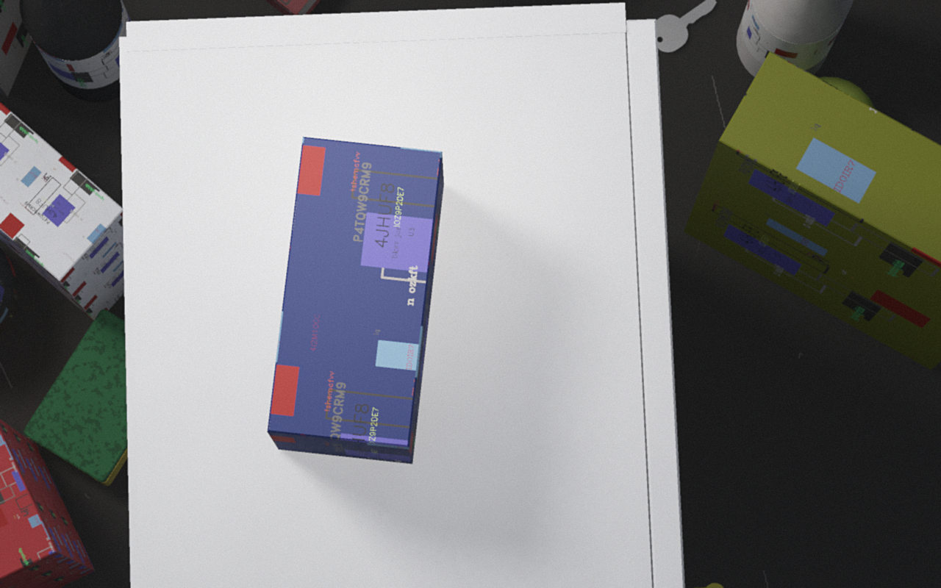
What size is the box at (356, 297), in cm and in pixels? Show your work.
Actual size ~ 14.1 cm
Endpoints: (339, 455), (374, 144)
Size in pixels = sqrt((374 - 339)**2 + (455 - 144)**2) = 313 px
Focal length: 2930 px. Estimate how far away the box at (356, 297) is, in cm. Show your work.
Distance from the camera = focal length * actual size / size in pixels = 2930 * 14.1 / 313 = 132.0 cm
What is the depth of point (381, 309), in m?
1.275
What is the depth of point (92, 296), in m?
1.824
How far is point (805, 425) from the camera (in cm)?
187.9
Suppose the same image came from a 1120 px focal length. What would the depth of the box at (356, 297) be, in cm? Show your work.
Distance from the camera = focal length * actual size / size in pixels = 1120 * 14.1 / 313 = 50.5 cm
